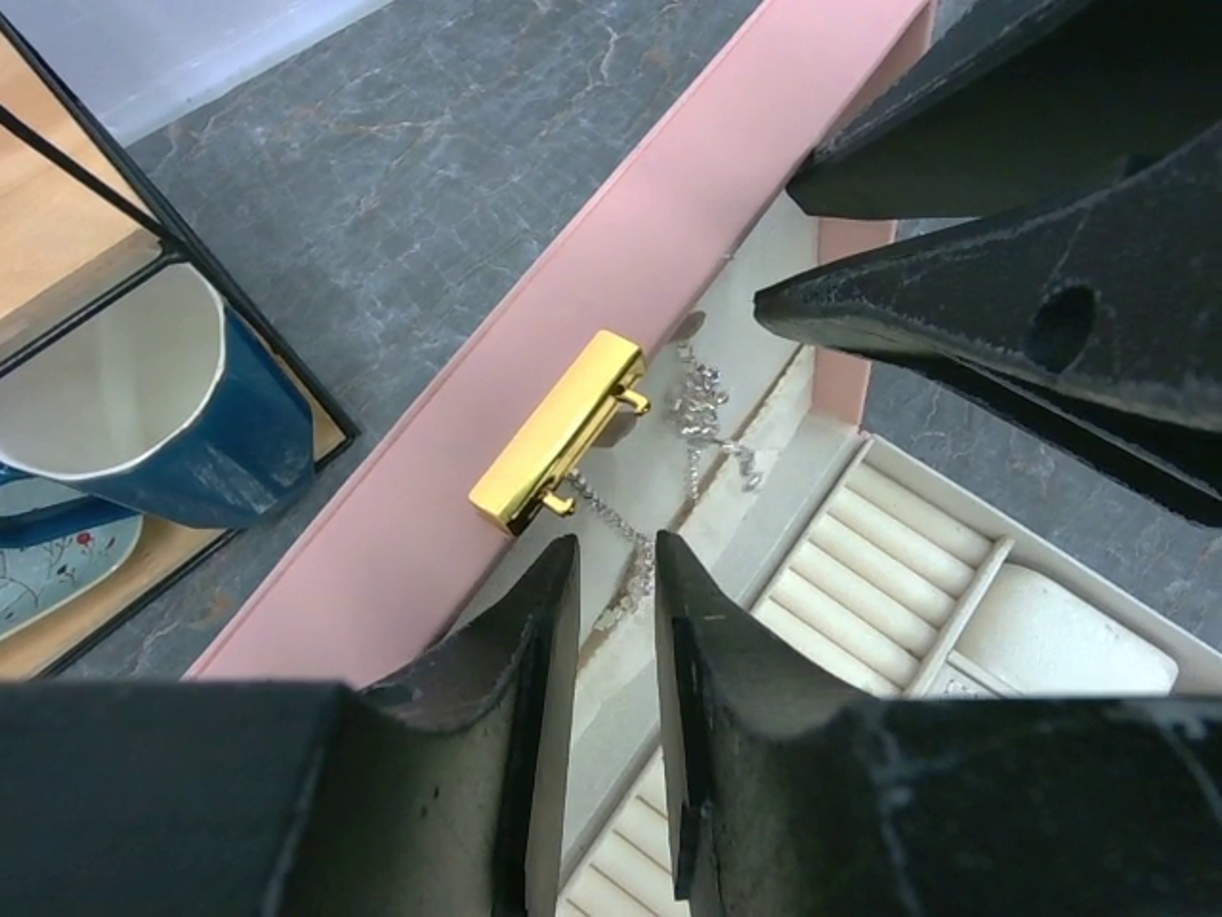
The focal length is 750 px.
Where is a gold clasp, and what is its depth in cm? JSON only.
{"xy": [558, 434], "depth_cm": 10.7}
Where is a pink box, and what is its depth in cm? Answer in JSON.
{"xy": [367, 591], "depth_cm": 10.6}
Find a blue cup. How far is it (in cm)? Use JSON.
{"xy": [159, 409], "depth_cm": 30.9}
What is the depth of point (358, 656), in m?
0.103
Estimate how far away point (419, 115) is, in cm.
43.3
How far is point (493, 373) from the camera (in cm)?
11.7
